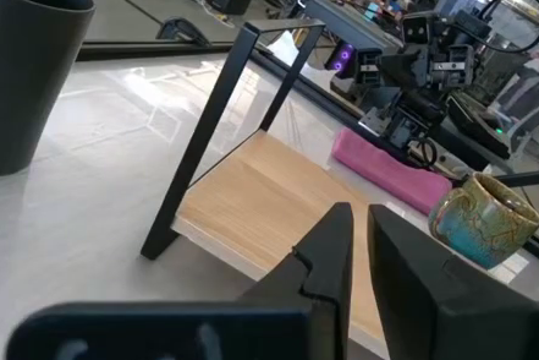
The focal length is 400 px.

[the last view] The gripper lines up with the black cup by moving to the left.
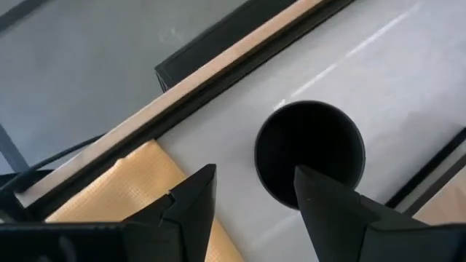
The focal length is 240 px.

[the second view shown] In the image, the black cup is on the right.
